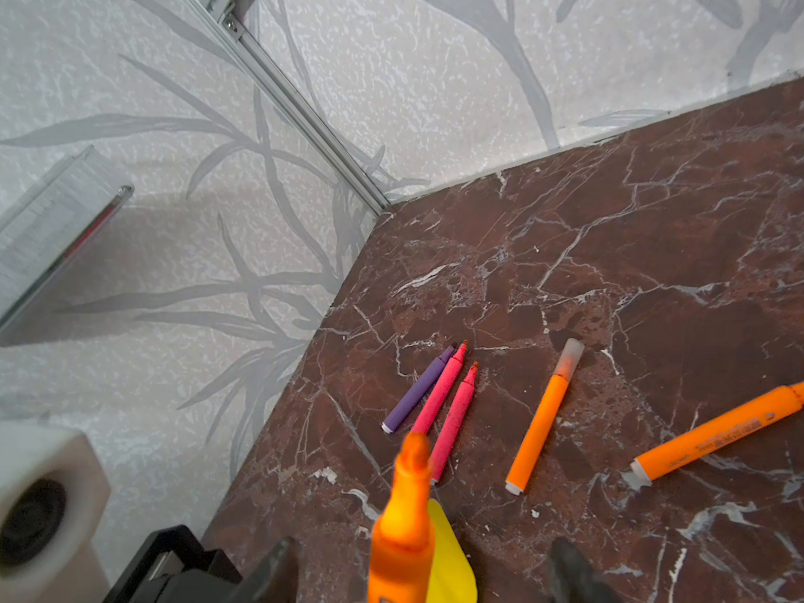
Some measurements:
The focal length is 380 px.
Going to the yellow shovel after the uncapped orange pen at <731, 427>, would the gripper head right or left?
Left

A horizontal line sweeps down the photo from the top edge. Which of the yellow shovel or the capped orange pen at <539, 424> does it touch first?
The capped orange pen

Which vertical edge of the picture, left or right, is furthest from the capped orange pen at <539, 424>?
Left

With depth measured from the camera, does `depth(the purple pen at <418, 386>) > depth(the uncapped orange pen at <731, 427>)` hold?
Yes

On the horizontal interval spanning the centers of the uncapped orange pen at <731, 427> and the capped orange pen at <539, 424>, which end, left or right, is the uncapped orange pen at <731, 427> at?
Right

